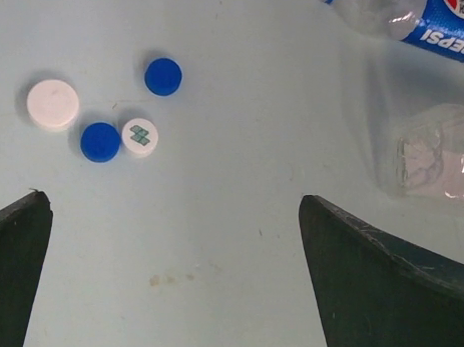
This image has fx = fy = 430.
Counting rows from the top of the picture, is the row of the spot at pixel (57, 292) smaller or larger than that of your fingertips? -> The row number is larger for the spot at pixel (57, 292).
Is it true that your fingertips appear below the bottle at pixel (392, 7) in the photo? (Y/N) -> Y.
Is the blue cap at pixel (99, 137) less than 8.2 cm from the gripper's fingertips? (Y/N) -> N.
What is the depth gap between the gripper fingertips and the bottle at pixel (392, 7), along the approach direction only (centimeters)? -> 27.4 cm more.
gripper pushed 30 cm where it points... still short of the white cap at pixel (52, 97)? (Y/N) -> N.
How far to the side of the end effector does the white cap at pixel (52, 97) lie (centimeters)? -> About 9.4 cm left.
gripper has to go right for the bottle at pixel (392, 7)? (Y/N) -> Y.
